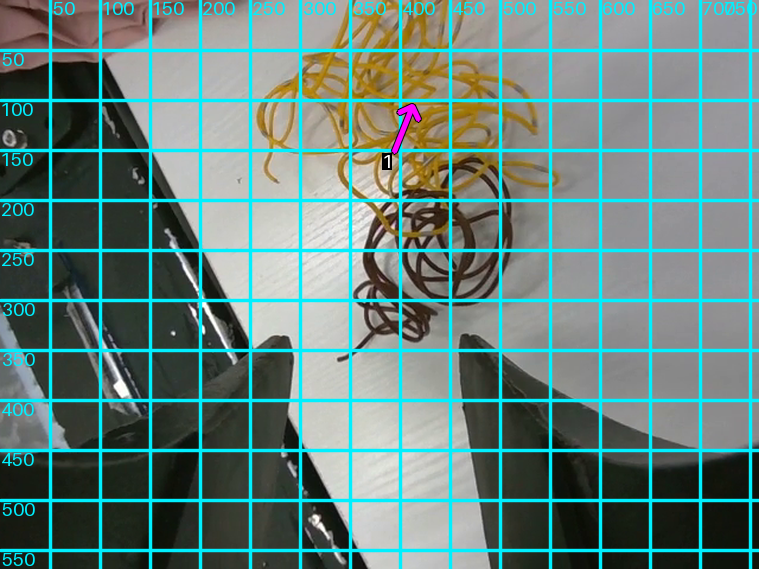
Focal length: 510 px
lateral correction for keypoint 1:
Right 0.6 inches
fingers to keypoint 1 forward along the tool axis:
3.7 inches
